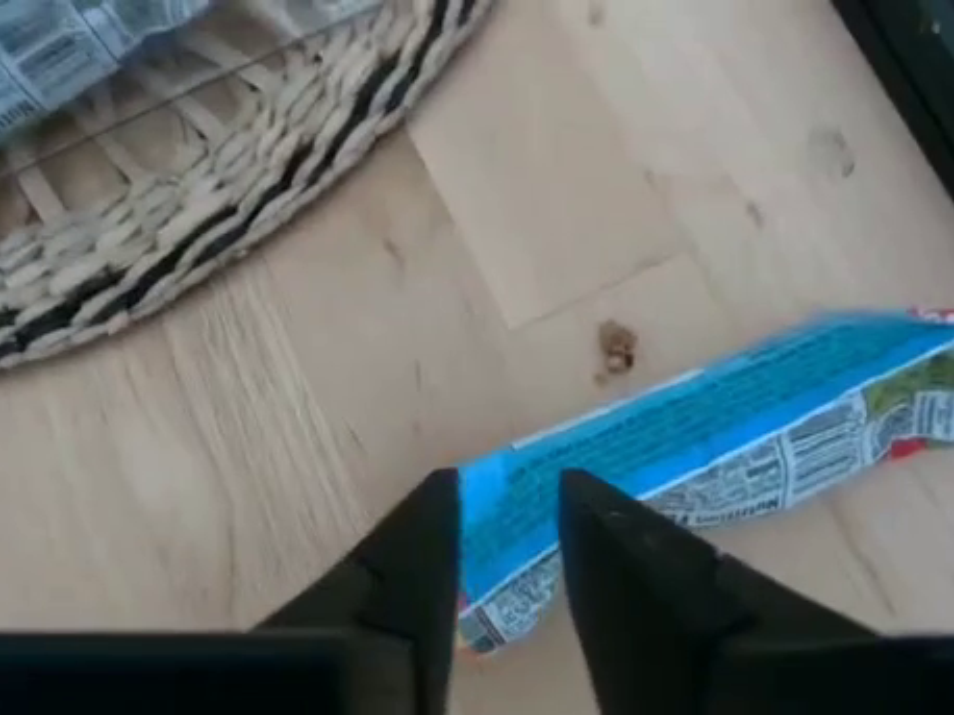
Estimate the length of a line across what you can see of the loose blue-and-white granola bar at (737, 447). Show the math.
Actual span: about 2.9 cm
Edges: (707, 368), (764, 514)
Apparent span = sqrt((764 - 707)^2 + (514 - 368)^2) = 157 px
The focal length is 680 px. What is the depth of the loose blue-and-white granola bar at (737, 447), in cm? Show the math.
Depth = focal length * actual span / apparent span = 680 * 2.9 / 157 = 12.6 cm
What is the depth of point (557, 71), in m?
0.158
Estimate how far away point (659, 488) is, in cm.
12.0
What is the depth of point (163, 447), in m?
0.147
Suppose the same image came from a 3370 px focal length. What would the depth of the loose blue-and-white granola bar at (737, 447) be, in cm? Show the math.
Depth = focal length * actual span / apparent span = 3370 * 2.9 / 157 = 62.2 cm
